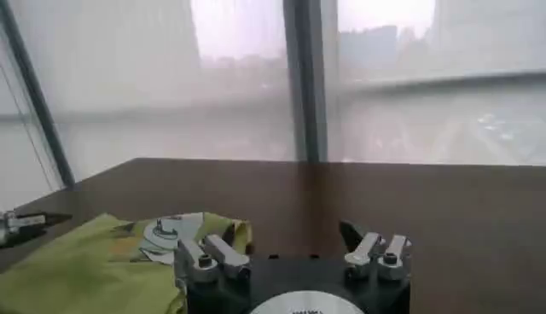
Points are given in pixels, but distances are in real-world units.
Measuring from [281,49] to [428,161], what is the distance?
1.644 ft

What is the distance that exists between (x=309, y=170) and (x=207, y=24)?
0.53 m

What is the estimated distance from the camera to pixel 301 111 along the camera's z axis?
80.8 centimetres

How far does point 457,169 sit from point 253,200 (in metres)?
0.40

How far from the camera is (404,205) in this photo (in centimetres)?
44.4

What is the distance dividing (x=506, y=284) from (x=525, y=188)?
251mm

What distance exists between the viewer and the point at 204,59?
0.84 m

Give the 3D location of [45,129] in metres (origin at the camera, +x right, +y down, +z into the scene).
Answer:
(-0.984, -0.136, 1.178)

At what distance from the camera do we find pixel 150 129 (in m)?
0.99

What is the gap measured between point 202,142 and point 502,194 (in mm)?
795

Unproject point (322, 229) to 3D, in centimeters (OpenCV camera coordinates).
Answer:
(7.0, 10.1, 41.1)

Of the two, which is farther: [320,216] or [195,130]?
[195,130]

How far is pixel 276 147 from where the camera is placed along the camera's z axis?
867 millimetres

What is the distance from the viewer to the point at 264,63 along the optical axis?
2.610 ft

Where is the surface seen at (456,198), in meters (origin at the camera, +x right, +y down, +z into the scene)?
(0.290, 0.059, 0.439)

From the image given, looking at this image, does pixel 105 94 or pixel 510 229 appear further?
pixel 105 94

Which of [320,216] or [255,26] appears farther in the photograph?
[255,26]

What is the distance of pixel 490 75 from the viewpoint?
0.63 metres

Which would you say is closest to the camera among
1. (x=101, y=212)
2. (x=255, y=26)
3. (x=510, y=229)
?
(x=510, y=229)

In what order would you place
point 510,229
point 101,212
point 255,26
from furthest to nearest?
point 255,26 > point 101,212 > point 510,229

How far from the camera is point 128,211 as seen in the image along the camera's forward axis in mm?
551

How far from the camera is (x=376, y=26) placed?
0.67 metres

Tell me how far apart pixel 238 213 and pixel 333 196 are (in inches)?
6.80
